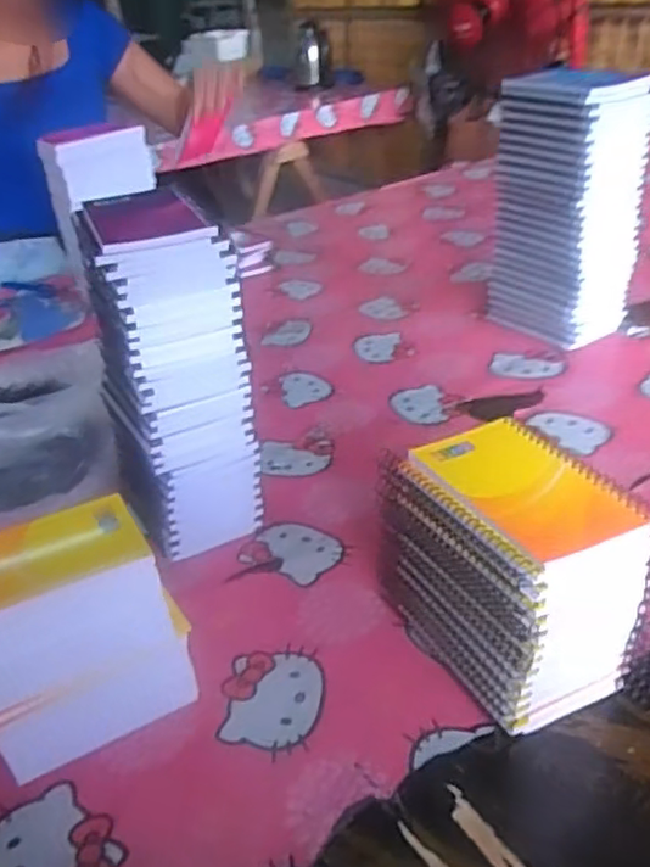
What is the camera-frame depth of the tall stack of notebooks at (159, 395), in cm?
65.1
